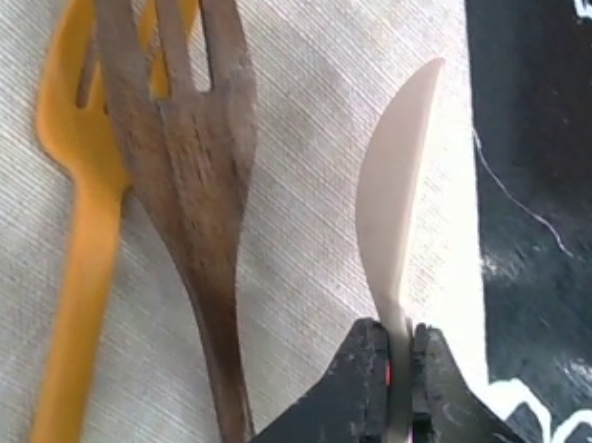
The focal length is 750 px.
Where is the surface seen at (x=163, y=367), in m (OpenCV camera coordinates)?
(-0.024, 0.027, 0.143)

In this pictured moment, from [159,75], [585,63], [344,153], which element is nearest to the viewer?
[159,75]

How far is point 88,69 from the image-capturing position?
13.2cm

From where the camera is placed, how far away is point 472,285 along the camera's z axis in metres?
0.183

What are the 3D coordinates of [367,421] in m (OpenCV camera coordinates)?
(0.009, 0.026, 0.096)

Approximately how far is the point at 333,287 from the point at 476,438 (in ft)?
0.244

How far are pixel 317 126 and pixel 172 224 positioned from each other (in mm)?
41

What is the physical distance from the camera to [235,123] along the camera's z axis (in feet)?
0.426

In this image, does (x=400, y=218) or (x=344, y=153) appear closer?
(x=400, y=218)

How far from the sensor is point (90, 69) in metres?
0.132

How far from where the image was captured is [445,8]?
16.8cm

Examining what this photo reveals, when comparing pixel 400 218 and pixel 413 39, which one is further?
pixel 413 39

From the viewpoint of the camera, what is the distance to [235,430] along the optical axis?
144 millimetres

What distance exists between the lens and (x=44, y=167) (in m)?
0.133

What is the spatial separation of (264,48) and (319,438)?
0.088 meters

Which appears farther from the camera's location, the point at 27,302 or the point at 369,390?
the point at 27,302

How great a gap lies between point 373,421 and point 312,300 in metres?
0.060

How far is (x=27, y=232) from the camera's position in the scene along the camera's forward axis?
0.434 ft

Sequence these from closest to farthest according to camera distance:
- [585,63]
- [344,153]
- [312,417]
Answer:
[312,417] → [344,153] → [585,63]

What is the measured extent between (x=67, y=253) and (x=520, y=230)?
12.0 centimetres

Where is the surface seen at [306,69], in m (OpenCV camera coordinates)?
(0.003, -0.031, 0.155)

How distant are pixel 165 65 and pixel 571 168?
0.132 meters

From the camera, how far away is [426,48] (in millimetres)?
167
